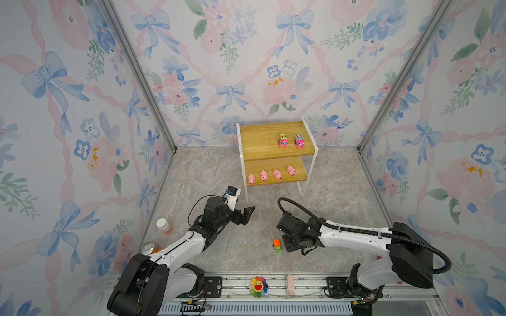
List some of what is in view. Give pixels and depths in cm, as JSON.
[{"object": "white cap orange bottle", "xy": [161, 223], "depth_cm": 83.8}, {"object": "aluminium base rail", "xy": [244, 295], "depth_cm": 74.4}, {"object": "rainbow smiling flower toy", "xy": [258, 286], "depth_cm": 74.9}, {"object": "pink block on rail", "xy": [290, 283], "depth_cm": 74.9}]
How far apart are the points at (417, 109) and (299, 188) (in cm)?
60.9
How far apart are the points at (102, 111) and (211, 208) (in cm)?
50.9
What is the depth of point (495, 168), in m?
0.553
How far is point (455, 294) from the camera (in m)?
0.677
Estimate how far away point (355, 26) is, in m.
0.768
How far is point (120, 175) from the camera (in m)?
0.774
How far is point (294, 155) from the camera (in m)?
0.754
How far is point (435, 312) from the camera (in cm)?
71.0
